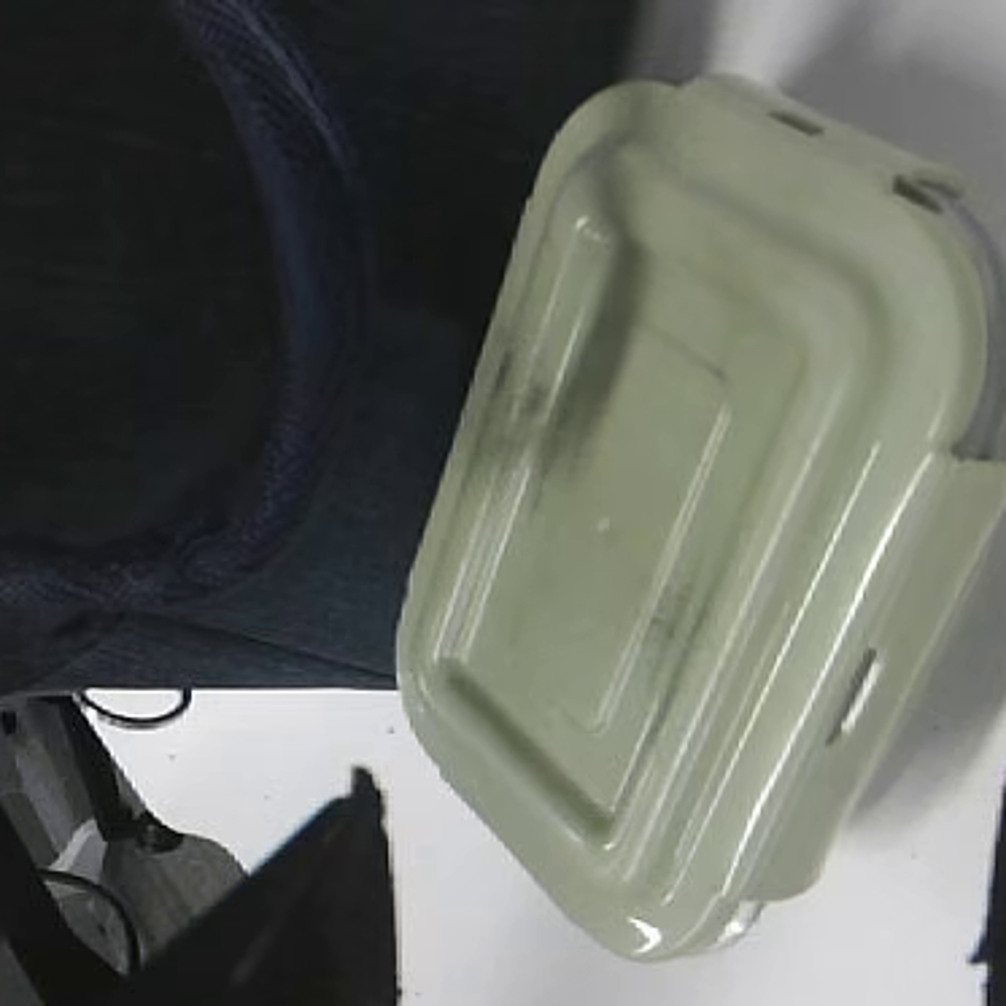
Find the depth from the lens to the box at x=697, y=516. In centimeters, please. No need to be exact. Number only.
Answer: 22
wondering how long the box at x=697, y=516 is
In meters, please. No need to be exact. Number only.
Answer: 0.14
